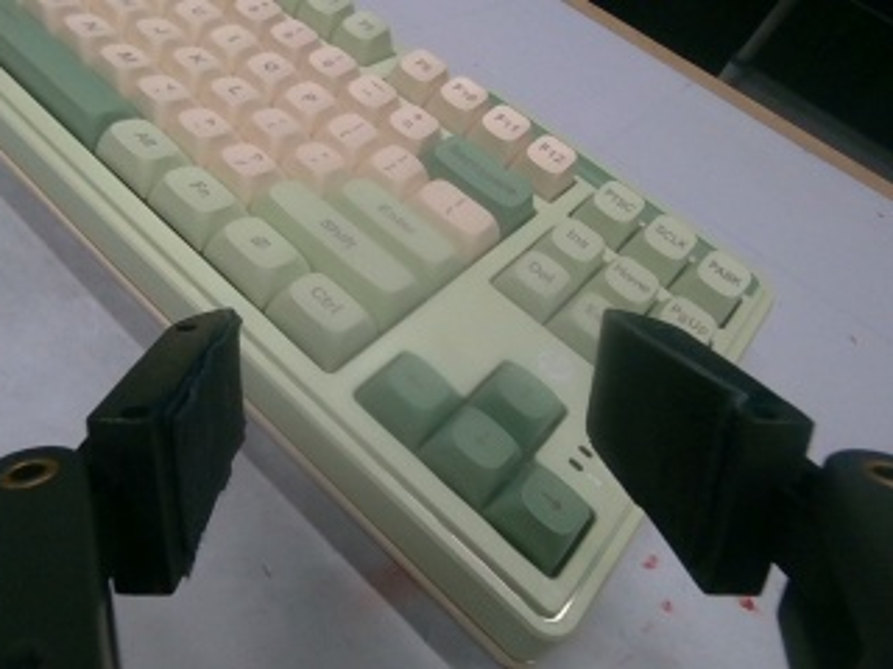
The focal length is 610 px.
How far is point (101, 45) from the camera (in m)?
0.187
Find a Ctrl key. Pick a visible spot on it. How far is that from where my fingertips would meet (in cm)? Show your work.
Where the fingertips would meet: at (417, 369), depth ~ 11.2 cm
Ctrl key: at (319, 316), depth ~ 14.2 cm
Forward = object depth - fingertip depth = 14.2 - 11.2 = 3.0 cm
Right of the fingertips ~ -2.1 cm
Down from the fingertips ~ -1.1 cm
Straight-line distance = sqrt(forward**2 + right**2 + down**2) = sqrt(3.0**2 + (-2.1)**2 + (-1.1)**2) = 3.8 cm
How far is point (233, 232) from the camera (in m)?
0.151
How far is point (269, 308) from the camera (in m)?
0.148
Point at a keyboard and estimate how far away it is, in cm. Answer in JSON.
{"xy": [308, 182], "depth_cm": 17.4}
